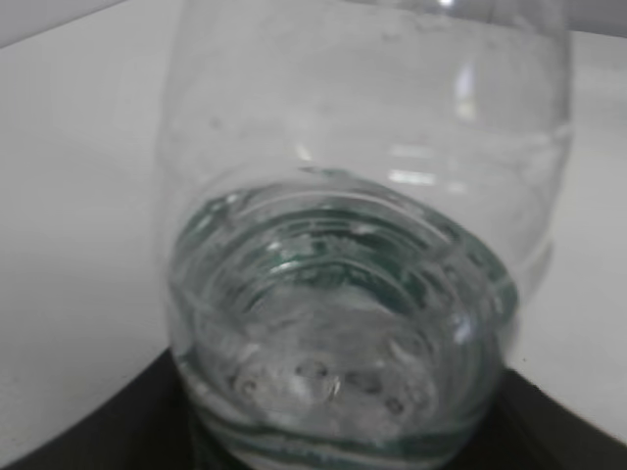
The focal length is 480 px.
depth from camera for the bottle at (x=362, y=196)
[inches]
~10.7 in

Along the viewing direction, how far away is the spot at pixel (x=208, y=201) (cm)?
~26.4 cm

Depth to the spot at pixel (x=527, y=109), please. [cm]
~37.9 cm

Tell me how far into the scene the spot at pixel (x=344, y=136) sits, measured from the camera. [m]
~0.332 m

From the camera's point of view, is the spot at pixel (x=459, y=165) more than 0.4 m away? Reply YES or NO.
NO

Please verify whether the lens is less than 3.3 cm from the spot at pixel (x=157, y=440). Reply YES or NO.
NO

